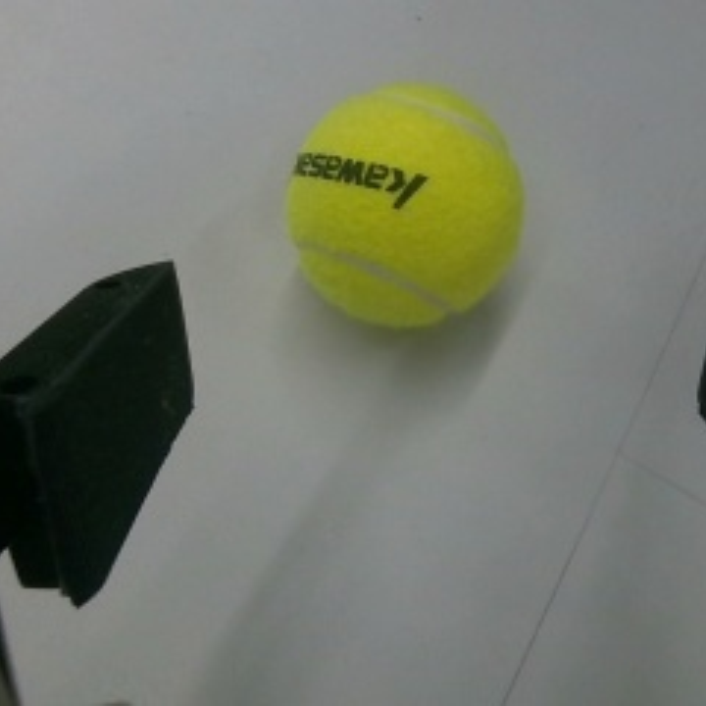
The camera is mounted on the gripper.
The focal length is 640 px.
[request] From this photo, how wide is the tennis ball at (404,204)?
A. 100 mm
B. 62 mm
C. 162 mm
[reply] B
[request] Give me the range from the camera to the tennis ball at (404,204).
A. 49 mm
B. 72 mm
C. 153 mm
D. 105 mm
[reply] C
